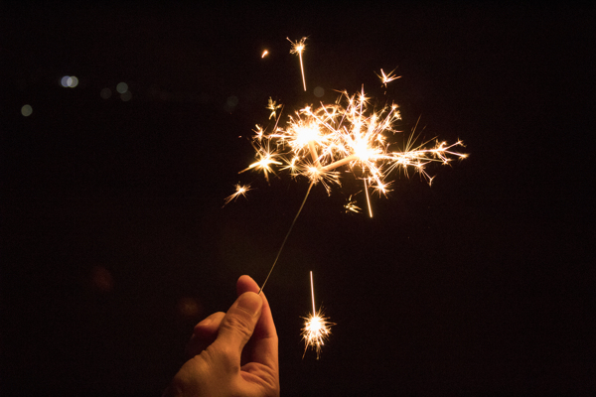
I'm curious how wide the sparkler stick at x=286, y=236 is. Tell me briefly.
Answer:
Somewhere near 0.002 metres.
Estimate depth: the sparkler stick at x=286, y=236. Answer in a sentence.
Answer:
I'd estimate 0.267 metres.
